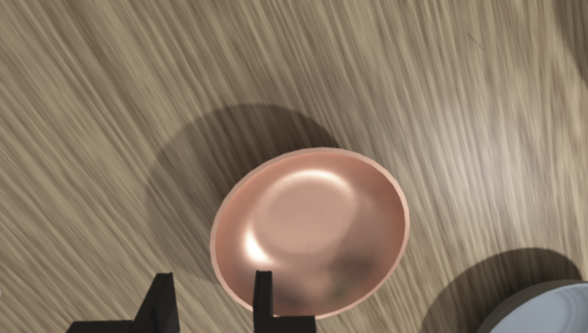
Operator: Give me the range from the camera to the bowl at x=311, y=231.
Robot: 0.283 m.
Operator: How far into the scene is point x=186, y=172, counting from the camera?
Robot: 0.254 m.
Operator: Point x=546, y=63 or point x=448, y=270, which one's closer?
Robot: Point x=546, y=63.
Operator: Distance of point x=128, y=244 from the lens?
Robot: 0.267 m.
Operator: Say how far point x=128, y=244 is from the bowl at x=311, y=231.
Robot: 0.121 m.
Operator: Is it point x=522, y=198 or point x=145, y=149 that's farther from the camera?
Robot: Point x=522, y=198.
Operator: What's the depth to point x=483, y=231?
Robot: 0.315 m.
